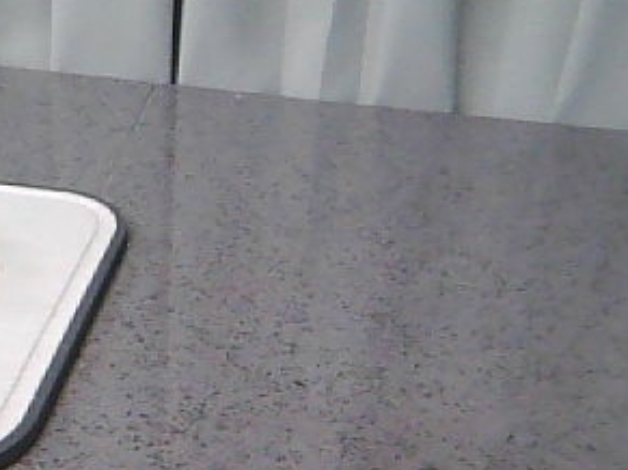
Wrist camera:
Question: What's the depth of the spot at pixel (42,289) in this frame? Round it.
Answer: about 49cm

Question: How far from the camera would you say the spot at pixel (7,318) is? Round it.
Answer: about 46cm

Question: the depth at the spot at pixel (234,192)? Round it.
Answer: about 62cm

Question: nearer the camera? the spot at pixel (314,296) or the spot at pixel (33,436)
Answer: the spot at pixel (33,436)

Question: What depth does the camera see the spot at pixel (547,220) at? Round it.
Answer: about 63cm

